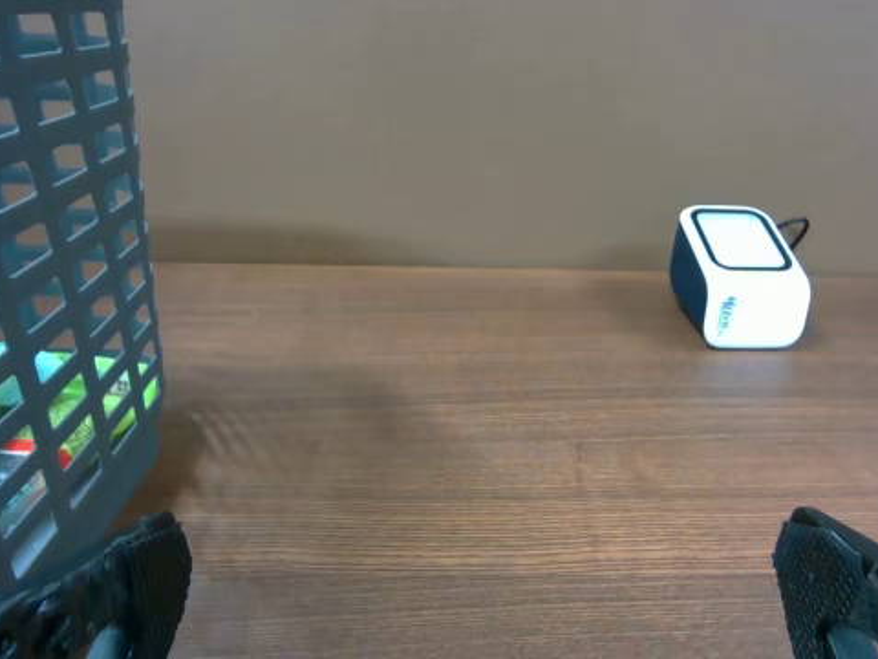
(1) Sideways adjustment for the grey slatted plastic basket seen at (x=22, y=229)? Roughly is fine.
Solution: The TCP must translate sideways to align with the grey slatted plastic basket, by 6 inches to the left.
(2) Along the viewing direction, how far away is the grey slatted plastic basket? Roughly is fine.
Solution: The grey slatted plastic basket has a depth from the camera of 8 inches.
